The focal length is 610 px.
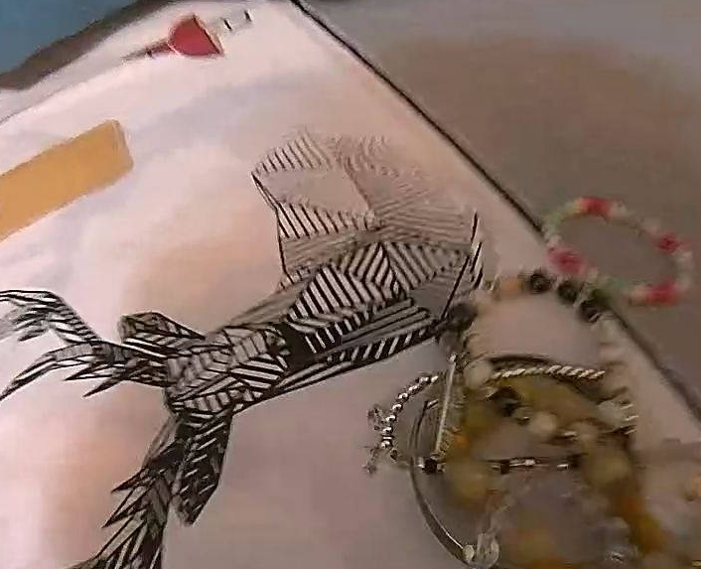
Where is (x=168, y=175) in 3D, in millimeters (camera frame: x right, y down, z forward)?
(-79, -50, 255)

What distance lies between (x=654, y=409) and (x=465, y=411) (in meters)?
0.064

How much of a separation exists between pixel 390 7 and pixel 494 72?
106 mm

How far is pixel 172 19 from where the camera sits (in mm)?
379

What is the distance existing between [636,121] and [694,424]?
16.7 cm

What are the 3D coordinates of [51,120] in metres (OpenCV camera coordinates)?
(-0.170, -0.101, 0.309)

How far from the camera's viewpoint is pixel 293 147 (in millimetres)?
258

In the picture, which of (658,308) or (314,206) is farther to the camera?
(314,206)

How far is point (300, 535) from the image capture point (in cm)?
14.6

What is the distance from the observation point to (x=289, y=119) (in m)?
0.274

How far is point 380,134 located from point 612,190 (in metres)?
0.098

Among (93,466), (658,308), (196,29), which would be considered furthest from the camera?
(196,29)

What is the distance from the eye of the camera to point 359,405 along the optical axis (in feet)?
0.559

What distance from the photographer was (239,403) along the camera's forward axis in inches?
6.88

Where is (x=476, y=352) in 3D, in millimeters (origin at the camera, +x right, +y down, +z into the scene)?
(37, 20, 179)

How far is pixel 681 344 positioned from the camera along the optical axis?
0.579ft

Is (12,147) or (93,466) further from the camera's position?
(12,147)

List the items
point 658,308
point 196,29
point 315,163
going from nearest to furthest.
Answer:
1. point 658,308
2. point 315,163
3. point 196,29

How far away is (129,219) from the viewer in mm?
238

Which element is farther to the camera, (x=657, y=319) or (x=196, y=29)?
(x=196, y=29)

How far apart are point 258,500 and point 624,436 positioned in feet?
0.320

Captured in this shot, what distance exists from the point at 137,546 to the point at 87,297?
0.325 feet

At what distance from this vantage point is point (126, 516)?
15.4cm
